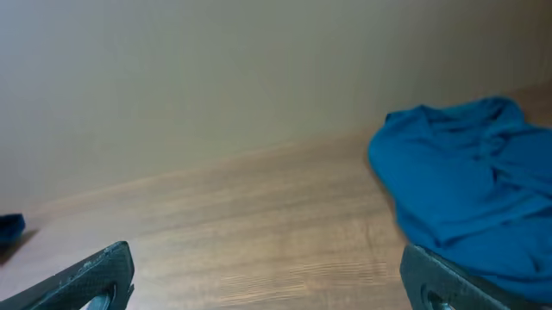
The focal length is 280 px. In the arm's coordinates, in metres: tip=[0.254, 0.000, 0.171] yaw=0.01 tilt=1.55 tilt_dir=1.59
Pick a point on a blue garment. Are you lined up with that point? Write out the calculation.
Blue garment: at (461, 158)
Going straight down, the gripper lands: below the image
Error right in the image ~ 0.222 m
Error up in the image ~ 0.273 m
Image right, in the arm's axes = (cos(yaw), sin(yaw)) = (cos(0.01), sin(0.01)) = (1.000, 0.010)
Image up, in the arm's axes = (-sin(yaw), cos(yaw)) = (-0.010, 1.000)
Move = error right * image right + error up * image up = 0.222 * (1.000, 0.010) + 0.273 * (-0.010, 1.000) = (0.219, 0.275) m
Target = tip + move = (0.254, 0.000) + (0.219, 0.275) = (0.473, 0.275) m
Distance to move = sqrt(0.219**2 + 0.275**2) = 0.352 m
Lined up (within 0.02 m)? 0.352 >= 0.02, so no
